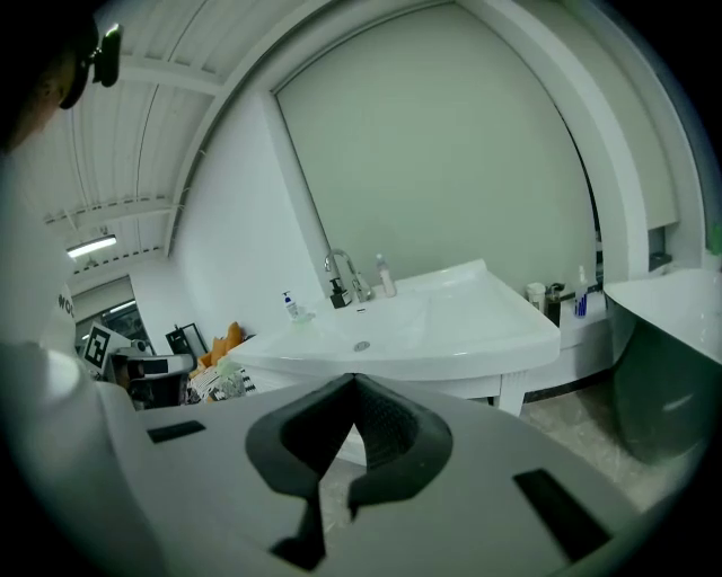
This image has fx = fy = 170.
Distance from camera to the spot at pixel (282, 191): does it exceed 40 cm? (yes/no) Yes.
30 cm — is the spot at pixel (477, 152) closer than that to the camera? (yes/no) No.
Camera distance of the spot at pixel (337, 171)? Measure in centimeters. 85.5
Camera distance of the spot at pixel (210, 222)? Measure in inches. 51.0
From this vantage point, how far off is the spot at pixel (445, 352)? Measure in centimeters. 22.8
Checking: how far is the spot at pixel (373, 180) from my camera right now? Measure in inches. 31.4
